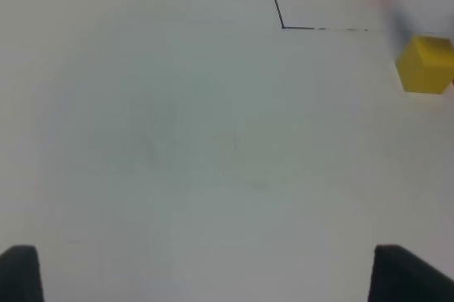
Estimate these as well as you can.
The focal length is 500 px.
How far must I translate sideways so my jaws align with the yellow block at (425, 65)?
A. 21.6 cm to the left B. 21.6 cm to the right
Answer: B
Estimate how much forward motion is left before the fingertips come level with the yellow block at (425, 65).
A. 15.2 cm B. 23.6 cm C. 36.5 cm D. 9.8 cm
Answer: C
